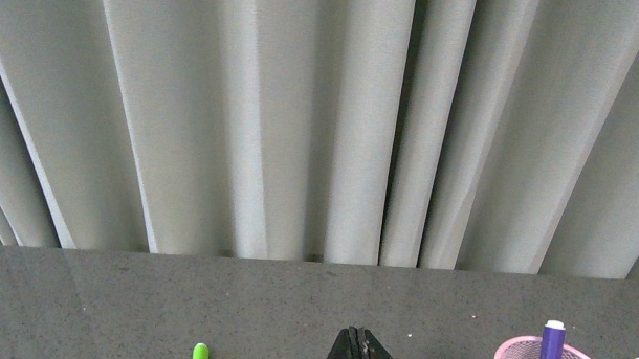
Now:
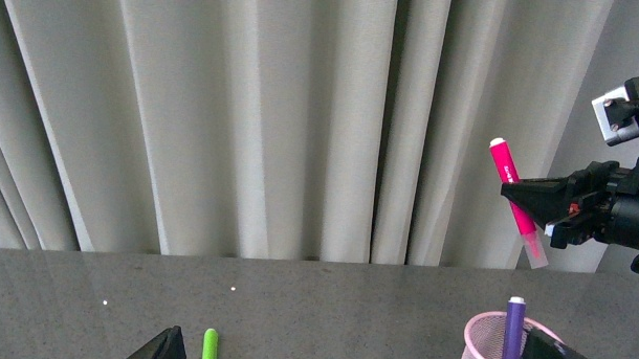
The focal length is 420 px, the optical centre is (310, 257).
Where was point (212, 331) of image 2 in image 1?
[201, 346]
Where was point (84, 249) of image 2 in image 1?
[64, 246]
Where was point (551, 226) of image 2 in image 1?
moved
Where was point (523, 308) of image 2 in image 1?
[562, 334]
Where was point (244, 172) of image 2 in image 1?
[241, 164]
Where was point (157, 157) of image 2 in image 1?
[143, 147]
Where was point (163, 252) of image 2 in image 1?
[152, 250]
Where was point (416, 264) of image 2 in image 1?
[429, 267]
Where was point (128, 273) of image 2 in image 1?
[112, 275]
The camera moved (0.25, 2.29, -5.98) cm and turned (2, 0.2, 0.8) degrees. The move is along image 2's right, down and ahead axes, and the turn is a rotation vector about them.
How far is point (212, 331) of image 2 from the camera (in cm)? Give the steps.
Match in image 1: (201, 346)
Lens distortion: small
With the camera's turn undone = (201, 346) rotated by (-2, -0.2, -0.8) degrees = (200, 363)
Parallax in y = 363 − 331 = 32 px
Pixels from centre = 363 − 257 = 106 px
Depth = (focal length × move down − pixels from centre × move ahead) / parallax = (420 × 2.29 − 106 × (-5.98)) / 32 = (961.8 − (-633.88)) / 32 = 1595.68 / 32 = 49.9 cm
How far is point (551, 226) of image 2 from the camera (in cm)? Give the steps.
Match in image 1: it moved, so can't triangulate
Depth ≈ 32.7 cm
